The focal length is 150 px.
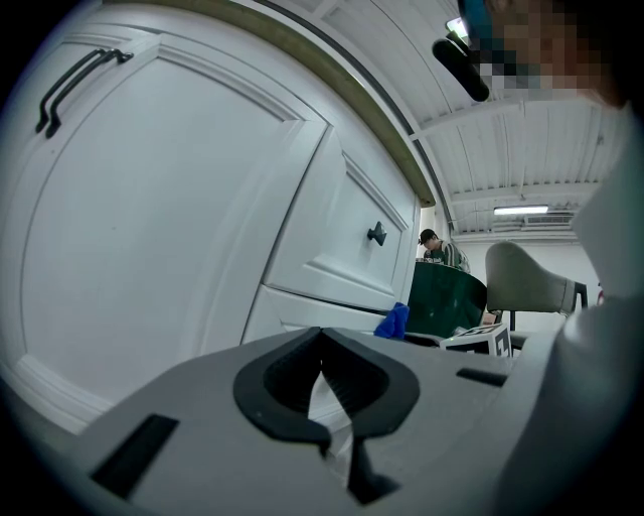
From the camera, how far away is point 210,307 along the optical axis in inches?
4.11

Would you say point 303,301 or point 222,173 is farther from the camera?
point 303,301

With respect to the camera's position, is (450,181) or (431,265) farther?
(450,181)

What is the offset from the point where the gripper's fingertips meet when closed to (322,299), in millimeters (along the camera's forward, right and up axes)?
(66, -5, 3)

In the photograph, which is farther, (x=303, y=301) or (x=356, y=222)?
(x=356, y=222)

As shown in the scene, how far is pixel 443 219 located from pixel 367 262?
156.17 inches

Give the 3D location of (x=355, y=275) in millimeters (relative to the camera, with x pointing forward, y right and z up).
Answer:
(210, 50, -26)

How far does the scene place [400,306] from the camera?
26.1 centimetres

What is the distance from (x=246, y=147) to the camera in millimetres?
119

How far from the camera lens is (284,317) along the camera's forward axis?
0.14 m

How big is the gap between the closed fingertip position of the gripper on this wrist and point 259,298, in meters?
0.07

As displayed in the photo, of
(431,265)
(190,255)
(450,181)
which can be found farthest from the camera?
(450,181)

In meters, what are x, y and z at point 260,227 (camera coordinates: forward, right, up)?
(0.128, -0.053, 0.027)

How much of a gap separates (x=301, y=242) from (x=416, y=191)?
0.38 meters

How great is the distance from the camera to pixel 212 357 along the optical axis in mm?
60

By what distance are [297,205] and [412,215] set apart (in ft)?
1.04

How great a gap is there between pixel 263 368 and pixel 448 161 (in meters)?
3.35

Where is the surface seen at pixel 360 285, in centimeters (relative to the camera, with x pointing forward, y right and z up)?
(21.6, 5.9, -4.2)

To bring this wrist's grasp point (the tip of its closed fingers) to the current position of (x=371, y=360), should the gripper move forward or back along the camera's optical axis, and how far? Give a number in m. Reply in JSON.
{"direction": "back", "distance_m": 0.046}

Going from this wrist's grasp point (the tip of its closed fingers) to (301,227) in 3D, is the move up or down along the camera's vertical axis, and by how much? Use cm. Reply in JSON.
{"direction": "up", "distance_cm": 8.4}

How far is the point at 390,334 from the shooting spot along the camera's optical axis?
0.797 feet

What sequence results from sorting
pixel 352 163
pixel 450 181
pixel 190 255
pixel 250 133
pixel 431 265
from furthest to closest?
1. pixel 450 181
2. pixel 431 265
3. pixel 352 163
4. pixel 250 133
5. pixel 190 255

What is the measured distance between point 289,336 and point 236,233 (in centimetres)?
9.0

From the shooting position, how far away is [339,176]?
184 millimetres

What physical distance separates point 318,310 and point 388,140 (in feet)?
1.11

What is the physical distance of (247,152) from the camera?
12.0 centimetres

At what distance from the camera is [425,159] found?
1.98m
